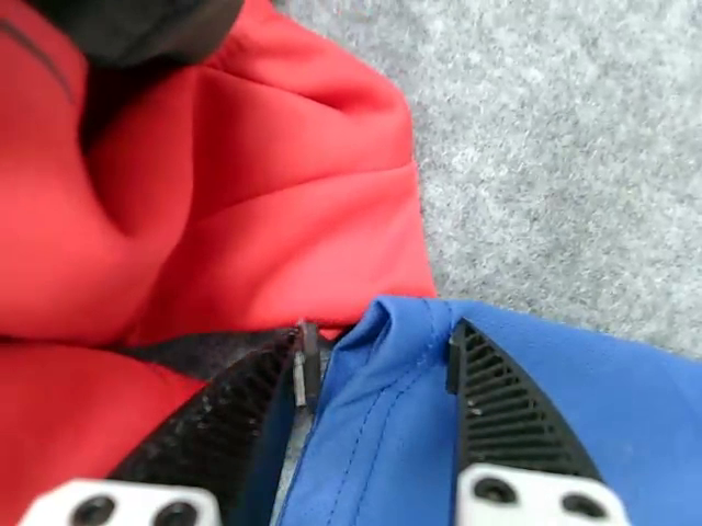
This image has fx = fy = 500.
Input: Is the distance from the camera to the red shirt seen at (219, 196) smaller than the distance from the camera to the spot at (643, 155)?
A: No
B: Yes
Output: B
Input: Is the distance from the camera to the spot at (158, 322) smaller than the distance from the camera to the spot at (428, 146)?
A: No
B: Yes
Output: B
Input: Guess how far the spot at (433, 52) is from the lens.
A: 24cm
B: 13cm
Output: B
Input: What's the distance to the spot at (635, 198) from the camera position?
A: 15cm
B: 29cm
Output: A
Input: I want to know how far the spot at (642, 499) is from the camera.
A: 7cm
B: 13cm
Output: B
Input: How far does the spot at (201, 351) lie from the point of view of this shot?
A: 7cm
B: 13cm
Output: B
Input: Give an estimate of the distance between the red shirt seen at (219, 196) and the spot at (428, 146).
A: 3cm
B: 4cm
C: 6cm
Output: C
